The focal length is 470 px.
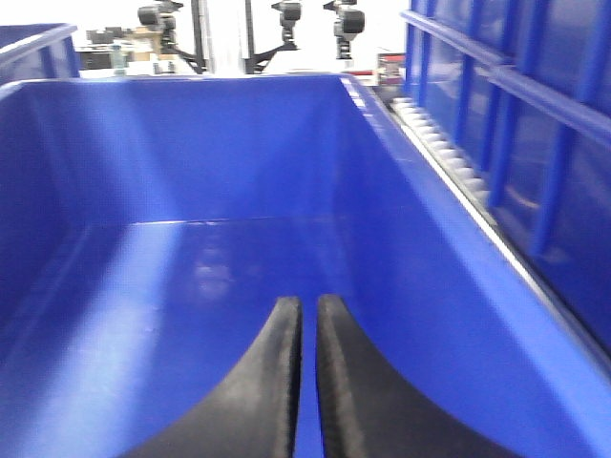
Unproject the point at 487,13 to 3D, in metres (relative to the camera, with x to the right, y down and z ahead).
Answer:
(0.242, -0.265, 0.627)

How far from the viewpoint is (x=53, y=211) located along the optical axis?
0.513 meters

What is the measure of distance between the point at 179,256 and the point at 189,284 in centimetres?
5.5

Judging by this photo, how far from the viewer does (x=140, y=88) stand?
48.6cm

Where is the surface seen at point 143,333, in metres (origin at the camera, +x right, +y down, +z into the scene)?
(-0.135, 0.101, 0.401)

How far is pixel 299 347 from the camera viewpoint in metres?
0.092

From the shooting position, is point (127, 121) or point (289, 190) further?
point (289, 190)

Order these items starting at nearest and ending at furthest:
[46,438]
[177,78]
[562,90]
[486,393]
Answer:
1. [486,393]
2. [46,438]
3. [562,90]
4. [177,78]

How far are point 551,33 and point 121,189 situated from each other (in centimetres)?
46.6

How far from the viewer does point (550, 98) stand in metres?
0.413

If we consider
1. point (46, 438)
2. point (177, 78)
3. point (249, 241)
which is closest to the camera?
point (46, 438)

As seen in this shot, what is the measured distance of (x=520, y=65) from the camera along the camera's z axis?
1.572ft

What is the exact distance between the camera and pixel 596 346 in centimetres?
37.8

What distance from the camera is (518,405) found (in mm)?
167

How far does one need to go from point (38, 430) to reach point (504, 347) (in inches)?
12.00

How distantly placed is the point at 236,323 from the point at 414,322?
0.609 ft

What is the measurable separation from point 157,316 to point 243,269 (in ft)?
0.320

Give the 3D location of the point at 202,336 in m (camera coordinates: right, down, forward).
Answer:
(-0.085, 0.103, 0.398)

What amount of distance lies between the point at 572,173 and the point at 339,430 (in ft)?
1.351

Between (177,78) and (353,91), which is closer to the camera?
(353,91)

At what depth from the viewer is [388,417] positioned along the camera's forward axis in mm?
67

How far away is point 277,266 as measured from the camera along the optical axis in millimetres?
483

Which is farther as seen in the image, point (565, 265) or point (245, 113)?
point (245, 113)
